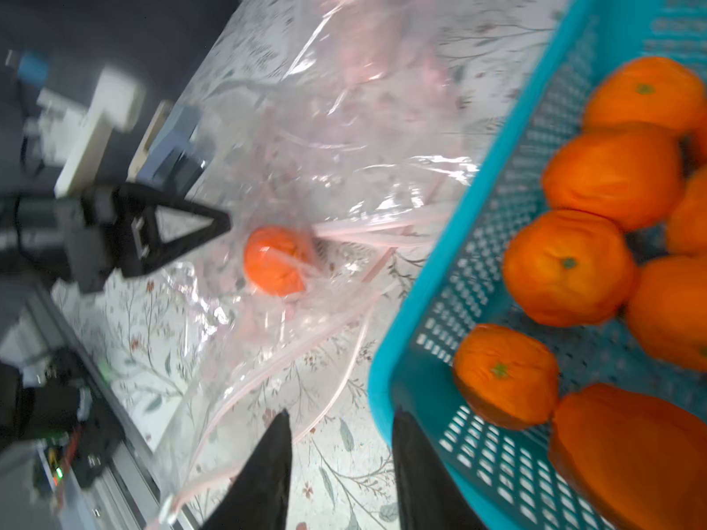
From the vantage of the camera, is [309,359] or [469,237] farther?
[309,359]

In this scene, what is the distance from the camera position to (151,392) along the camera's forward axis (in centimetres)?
36.5

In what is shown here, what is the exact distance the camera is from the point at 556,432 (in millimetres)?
180

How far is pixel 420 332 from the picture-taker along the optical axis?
0.180 metres

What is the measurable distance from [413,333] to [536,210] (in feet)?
0.540

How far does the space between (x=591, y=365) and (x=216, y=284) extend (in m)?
0.391

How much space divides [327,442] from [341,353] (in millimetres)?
74

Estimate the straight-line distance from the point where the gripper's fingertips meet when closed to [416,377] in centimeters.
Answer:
10.3

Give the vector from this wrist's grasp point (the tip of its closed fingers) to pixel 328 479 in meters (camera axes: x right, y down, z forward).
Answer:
(-0.020, 0.125, 0.165)

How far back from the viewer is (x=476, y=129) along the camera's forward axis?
0.320 m

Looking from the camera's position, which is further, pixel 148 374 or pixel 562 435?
pixel 148 374

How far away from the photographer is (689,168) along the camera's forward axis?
0.739ft

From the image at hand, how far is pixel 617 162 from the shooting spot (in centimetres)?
19.8

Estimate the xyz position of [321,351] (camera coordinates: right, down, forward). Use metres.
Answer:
(-0.034, 0.082, 0.303)

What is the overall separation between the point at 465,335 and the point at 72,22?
2.376 feet

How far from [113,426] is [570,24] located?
578 mm

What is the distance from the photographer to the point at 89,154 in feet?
0.638

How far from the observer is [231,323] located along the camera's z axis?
35.5cm

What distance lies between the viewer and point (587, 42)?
224mm

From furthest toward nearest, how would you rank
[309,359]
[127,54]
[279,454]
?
[127,54]
[309,359]
[279,454]

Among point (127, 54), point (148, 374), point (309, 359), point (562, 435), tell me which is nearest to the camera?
point (562, 435)

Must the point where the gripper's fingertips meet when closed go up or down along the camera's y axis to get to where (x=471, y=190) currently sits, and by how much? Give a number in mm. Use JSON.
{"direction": "up", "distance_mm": 93}

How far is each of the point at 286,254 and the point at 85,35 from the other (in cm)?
55.0

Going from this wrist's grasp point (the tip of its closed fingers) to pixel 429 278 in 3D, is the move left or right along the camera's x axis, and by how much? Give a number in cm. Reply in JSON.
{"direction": "right", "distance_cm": 4.7}

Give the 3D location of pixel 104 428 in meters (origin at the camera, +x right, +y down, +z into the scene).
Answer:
(-0.307, 0.188, 0.361)

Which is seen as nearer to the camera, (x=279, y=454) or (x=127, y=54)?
(x=279, y=454)

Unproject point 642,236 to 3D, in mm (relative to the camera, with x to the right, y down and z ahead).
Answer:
(221, -20, 232)
